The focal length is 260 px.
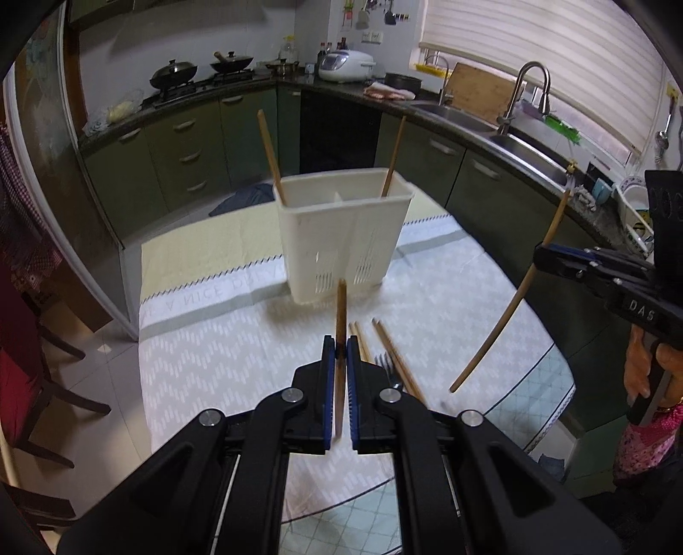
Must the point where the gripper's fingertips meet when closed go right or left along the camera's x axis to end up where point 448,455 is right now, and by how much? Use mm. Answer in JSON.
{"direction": "right", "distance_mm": 35}

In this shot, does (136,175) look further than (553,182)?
Yes

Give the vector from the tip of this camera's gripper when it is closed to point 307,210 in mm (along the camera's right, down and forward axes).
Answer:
(-29, -99, 105)

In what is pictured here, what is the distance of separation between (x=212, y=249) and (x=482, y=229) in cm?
89.2

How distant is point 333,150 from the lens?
4.293ft

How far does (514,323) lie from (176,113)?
67.49 inches

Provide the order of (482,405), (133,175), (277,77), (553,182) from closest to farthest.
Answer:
1. (482,405)
2. (553,182)
3. (133,175)
4. (277,77)

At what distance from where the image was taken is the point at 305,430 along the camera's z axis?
70 millimetres

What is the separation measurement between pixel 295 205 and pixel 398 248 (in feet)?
0.724

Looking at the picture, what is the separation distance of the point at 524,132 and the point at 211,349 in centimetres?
150.0

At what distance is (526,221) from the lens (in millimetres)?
706

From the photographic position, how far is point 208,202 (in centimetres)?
163.5

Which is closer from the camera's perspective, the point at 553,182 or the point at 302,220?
the point at 302,220

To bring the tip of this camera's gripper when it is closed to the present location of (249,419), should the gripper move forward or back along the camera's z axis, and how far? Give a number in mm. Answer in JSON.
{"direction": "back", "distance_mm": 60}

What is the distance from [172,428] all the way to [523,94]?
1713 millimetres

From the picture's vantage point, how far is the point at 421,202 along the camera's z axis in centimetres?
54.7

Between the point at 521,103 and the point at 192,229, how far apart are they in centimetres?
147.2

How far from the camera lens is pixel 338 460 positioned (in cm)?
23.4

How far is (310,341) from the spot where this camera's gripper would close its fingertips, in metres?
0.201

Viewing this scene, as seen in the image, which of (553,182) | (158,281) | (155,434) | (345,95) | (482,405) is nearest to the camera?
(155,434)

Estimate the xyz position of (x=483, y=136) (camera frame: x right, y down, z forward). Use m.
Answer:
(0.542, -0.543, 0.775)

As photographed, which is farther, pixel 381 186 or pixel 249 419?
pixel 381 186

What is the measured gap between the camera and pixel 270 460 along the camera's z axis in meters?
0.054

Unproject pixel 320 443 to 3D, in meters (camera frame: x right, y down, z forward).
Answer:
(-0.006, 0.048, 0.067)

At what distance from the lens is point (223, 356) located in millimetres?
298

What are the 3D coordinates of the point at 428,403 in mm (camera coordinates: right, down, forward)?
(108, 149, 280)

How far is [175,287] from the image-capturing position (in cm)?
35.5
